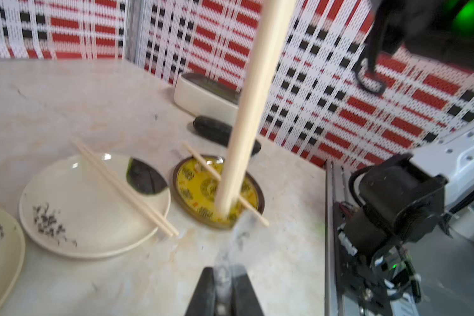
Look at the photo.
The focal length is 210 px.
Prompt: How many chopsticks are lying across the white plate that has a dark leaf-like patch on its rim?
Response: There are two chopsticks lying across it.

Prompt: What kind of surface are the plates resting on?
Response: A pale, marble-look tabletop

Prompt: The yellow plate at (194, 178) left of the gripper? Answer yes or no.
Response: Yes.

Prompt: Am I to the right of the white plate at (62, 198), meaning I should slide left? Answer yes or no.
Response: Yes.

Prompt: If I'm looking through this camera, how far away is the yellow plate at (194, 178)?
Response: 34.6 cm.

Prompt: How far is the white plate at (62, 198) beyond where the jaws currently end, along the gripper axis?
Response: 13.3 cm.

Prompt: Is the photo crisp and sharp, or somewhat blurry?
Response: The photo is somewhat blurry, with soft details.

